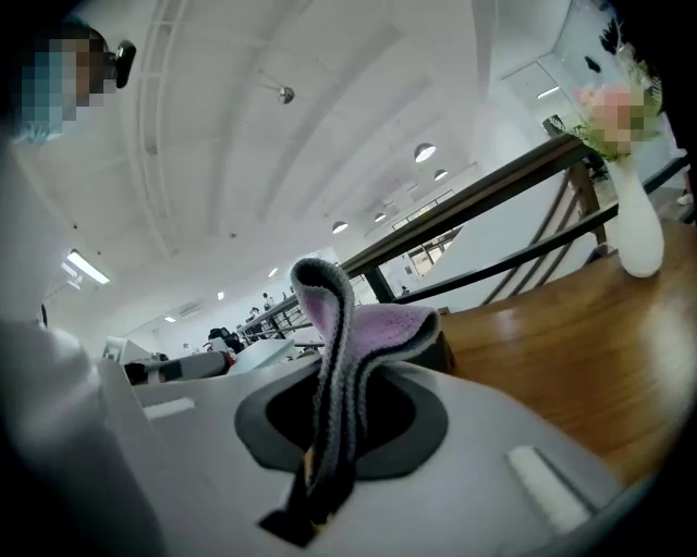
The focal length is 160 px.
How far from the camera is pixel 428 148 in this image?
2823mm

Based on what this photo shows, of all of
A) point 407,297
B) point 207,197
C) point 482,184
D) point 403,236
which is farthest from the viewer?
point 207,197

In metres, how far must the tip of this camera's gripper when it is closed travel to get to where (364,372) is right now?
0.033

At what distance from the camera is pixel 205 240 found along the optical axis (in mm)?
3819

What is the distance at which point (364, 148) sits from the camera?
3869 millimetres

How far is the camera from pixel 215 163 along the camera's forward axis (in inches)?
91.30

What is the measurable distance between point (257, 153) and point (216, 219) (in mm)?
2095

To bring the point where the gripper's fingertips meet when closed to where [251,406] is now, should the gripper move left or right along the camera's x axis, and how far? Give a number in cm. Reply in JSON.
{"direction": "left", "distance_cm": 3.2}

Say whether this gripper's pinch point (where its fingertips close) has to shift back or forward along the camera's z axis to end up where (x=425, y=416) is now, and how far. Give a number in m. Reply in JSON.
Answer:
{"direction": "back", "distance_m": 0.059}

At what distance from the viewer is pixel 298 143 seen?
3011 mm

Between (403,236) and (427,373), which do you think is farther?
(403,236)

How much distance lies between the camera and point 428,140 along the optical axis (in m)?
3.593

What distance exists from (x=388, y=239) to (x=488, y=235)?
178.3cm

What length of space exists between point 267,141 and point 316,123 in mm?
1093

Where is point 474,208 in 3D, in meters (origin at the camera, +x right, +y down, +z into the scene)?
(0.370, -0.198, 0.390)

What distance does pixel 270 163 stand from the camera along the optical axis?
3.152m

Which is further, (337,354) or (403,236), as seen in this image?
(403,236)

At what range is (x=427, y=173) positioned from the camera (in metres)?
4.716

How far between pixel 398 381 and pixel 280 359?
1.215 m

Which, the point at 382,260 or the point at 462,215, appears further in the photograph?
the point at 382,260

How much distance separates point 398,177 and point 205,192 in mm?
5675

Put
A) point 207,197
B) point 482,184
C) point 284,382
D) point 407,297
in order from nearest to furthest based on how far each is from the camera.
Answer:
point 284,382, point 482,184, point 407,297, point 207,197

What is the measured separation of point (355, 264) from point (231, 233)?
5129mm

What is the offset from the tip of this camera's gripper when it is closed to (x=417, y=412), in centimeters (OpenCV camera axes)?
(3.4, 0.0, -5.6)

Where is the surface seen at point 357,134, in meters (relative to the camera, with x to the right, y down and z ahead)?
(0.275, -3.543, 3.370)

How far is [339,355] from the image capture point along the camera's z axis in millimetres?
79

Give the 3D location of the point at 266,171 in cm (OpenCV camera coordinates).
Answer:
(-188.9, -247.2, 328.2)
